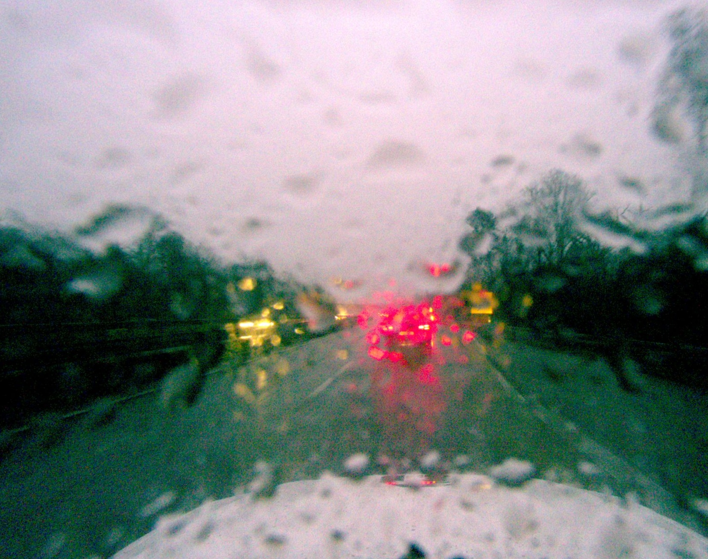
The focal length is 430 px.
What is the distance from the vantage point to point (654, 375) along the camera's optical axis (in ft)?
30.3

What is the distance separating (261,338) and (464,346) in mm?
26523

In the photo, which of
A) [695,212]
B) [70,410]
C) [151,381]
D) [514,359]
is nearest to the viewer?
[70,410]

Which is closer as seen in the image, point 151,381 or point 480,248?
point 151,381

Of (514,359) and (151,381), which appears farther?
(514,359)

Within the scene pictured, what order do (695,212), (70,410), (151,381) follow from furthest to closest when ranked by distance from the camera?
(695,212)
(151,381)
(70,410)

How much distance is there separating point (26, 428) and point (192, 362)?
7019 mm

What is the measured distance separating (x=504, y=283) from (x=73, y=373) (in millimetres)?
39893

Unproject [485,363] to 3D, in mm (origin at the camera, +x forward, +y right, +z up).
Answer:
(42935, 13979, -8554)

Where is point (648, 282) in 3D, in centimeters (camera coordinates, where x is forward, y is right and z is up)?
(2527, 1887, -14)

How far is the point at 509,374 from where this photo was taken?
41902 millimetres

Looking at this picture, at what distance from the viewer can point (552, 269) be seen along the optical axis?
175 ft

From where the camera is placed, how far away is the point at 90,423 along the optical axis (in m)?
6.51

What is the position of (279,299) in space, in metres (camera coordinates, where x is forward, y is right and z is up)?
(27.00, -4.22, -1.22)

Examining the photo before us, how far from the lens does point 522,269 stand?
139 ft

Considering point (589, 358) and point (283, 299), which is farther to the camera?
point (283, 299)

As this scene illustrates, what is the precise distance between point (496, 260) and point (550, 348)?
90.6 feet

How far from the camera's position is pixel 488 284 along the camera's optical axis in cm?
4357

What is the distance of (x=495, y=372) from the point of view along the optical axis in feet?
139

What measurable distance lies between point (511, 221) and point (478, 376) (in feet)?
52.6

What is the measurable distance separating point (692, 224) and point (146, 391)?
2967 cm

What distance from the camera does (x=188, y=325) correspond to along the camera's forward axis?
15.8m

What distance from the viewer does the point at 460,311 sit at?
145 feet
